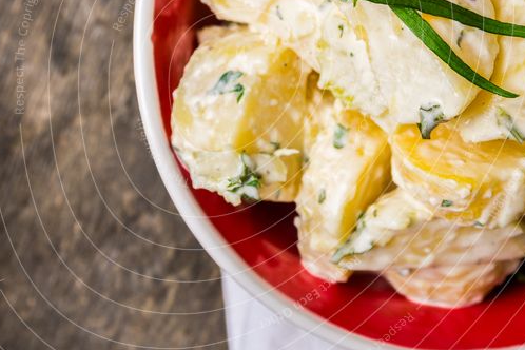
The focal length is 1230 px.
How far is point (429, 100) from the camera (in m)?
0.283
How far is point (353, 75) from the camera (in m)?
0.289
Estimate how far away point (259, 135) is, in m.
0.298
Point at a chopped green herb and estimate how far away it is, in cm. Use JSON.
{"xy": [406, 14], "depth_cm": 27.4}
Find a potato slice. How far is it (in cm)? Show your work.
Position in the image: (337, 180)
Edge pixels: (318, 275), (350, 111)
Size in pixels = √((350 - 318)² + (275 - 111)²) = 167 px
True size ≈ 4.1 cm
Distance = focal length × true size / size in pixels = 1230 × 4.1 / 167 = 30.2 cm
